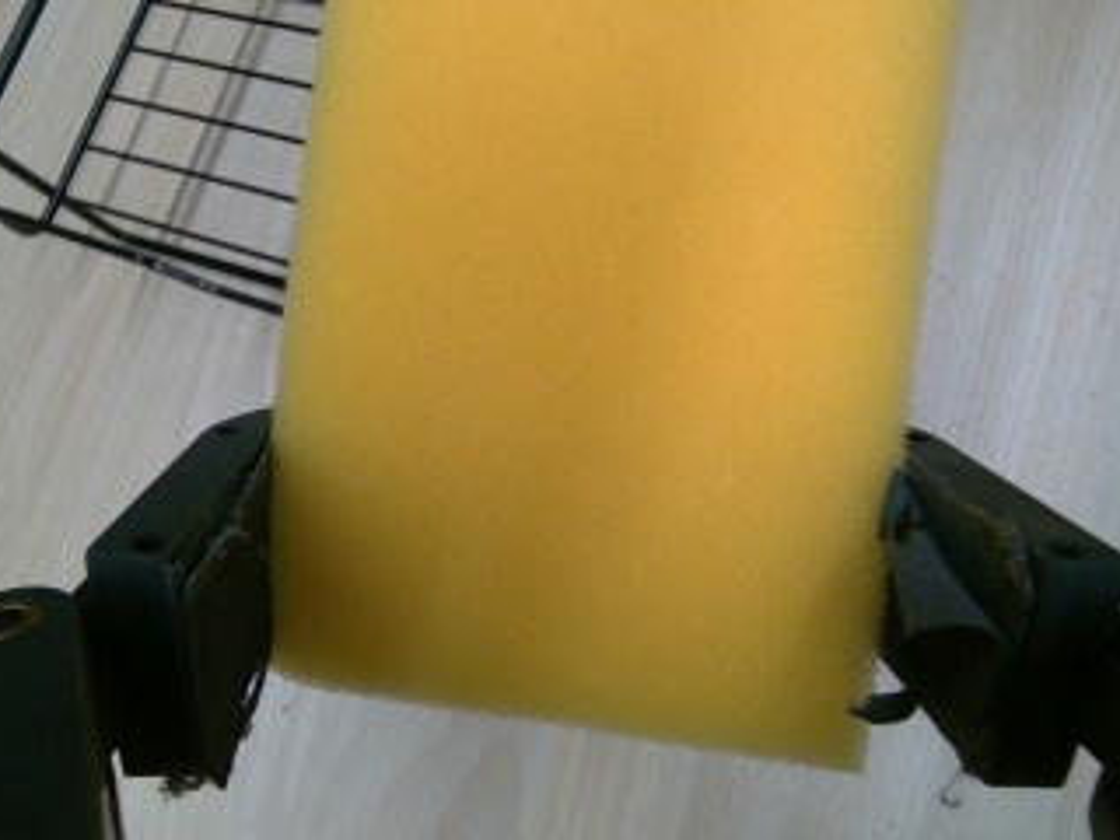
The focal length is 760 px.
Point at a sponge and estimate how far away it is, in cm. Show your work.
Pixel: (600, 330)
Edge pixels: (287, 306), (905, 386)
Apparent size = sqrt((905 - 287)**2 + (386 - 306)**2) = 623 px
Real size ~ 6.8 cm
Distance = focal length * real size / apparent size = 760 * 6.8 / 623 = 8.3 cm
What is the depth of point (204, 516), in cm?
7.3
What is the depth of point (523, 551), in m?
0.082
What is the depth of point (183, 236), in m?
0.262
